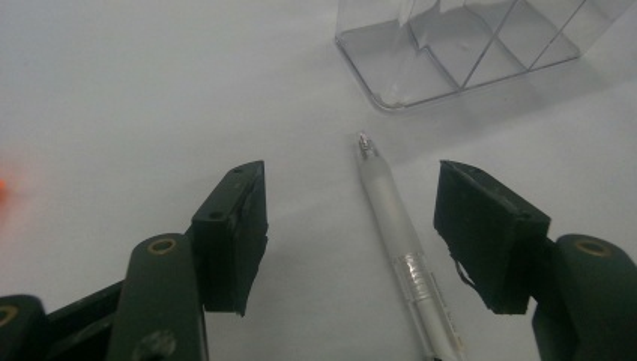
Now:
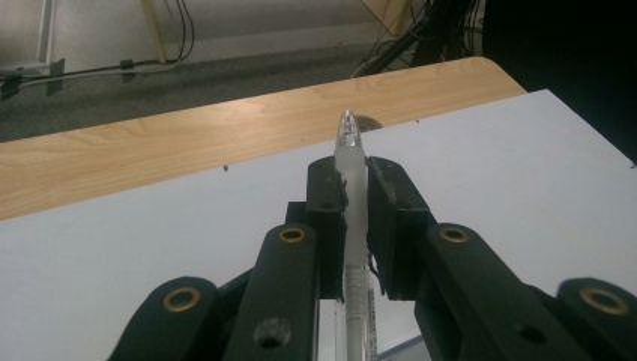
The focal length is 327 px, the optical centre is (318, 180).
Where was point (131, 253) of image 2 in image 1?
out of view
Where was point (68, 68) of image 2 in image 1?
out of view
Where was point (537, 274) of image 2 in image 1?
out of view
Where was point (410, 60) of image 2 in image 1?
out of view
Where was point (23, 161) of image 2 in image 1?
out of view
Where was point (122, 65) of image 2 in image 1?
out of view
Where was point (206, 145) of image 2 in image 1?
out of view
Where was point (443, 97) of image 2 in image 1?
out of view
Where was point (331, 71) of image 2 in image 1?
out of view
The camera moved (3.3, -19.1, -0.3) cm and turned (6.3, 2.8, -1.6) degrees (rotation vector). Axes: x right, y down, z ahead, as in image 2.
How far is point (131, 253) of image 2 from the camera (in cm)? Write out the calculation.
In image 1: out of view, so can't triangulate
Depth ≈ 23.1 cm
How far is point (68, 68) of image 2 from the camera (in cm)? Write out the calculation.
In image 1: out of view, so can't triangulate
Depth ≈ 132.0 cm
